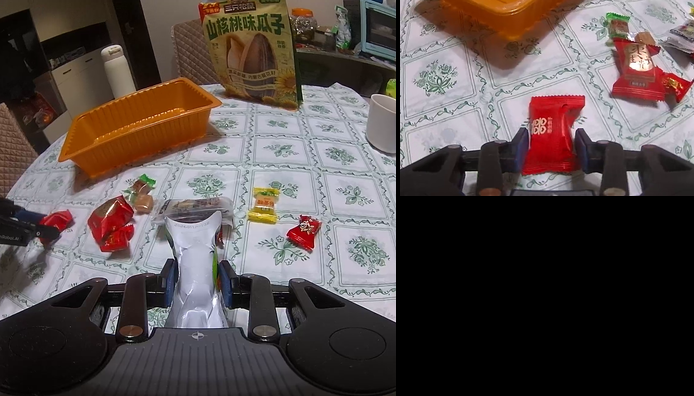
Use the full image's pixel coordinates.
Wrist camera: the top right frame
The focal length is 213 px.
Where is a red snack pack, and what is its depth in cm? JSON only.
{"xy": [551, 133], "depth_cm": 14.7}
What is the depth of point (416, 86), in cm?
19.7
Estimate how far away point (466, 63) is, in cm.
21.4
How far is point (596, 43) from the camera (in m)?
0.23
